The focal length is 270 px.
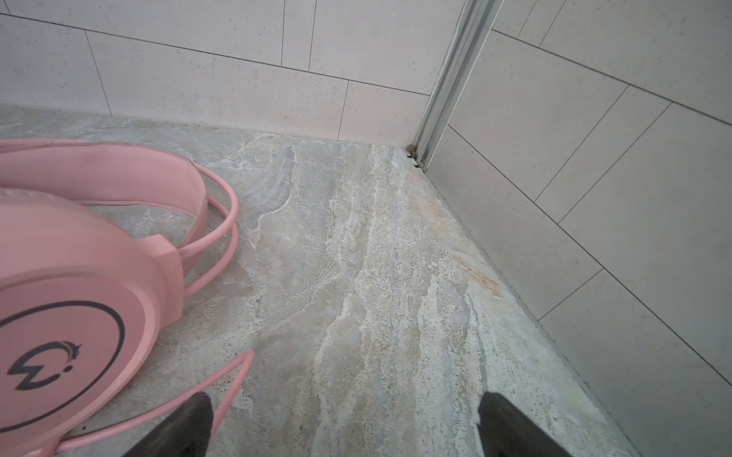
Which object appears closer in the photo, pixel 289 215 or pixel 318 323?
pixel 318 323

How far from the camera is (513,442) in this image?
7.2 cm

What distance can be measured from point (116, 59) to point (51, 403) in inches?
14.70

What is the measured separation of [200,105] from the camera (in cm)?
37.4

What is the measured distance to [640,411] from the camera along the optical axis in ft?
0.823

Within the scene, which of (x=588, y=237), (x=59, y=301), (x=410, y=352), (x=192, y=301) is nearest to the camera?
(x=59, y=301)

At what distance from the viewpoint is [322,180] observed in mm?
339

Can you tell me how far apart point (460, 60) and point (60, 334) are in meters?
0.504

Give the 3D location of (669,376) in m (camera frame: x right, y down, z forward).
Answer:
(0.249, 0.114, 0.239)

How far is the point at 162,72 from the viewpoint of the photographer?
0.339 m

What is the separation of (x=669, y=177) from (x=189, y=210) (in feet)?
1.331

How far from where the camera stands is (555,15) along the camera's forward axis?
0.336 meters

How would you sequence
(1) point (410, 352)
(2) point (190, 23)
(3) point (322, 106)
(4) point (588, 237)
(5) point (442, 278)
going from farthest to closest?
(3) point (322, 106), (2) point (190, 23), (4) point (588, 237), (5) point (442, 278), (1) point (410, 352)

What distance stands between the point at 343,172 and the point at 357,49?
16.8cm

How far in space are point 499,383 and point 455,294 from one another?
0.077 meters

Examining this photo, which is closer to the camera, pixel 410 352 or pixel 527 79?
pixel 410 352

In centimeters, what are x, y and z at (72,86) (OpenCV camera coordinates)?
(-35.2, -16.0, 31.5)

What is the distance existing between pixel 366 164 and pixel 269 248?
21.1cm

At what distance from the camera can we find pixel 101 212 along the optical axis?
0.695 feet

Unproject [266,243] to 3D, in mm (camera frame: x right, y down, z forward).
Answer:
(-90, 13, 240)

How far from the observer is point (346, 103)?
44.1cm

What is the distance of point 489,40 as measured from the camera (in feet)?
1.343

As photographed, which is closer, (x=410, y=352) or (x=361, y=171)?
(x=410, y=352)
